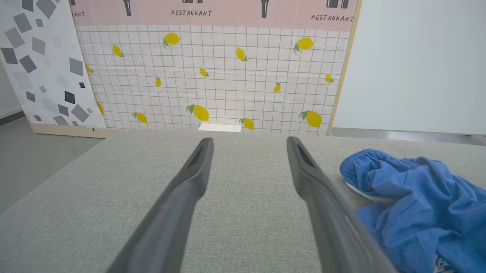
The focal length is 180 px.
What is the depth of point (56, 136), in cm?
113.0
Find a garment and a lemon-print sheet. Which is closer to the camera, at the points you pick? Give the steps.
Garment: pixel (426, 226), depth ≈ 17.0 cm
Lemon-print sheet: pixel (181, 77), depth ≈ 88.8 cm
Depths: 17.0 < 88.8
Answer: garment
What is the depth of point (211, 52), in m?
0.83
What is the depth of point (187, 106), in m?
0.95
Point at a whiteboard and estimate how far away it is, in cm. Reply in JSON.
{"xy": [414, 89], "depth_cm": 98.0}
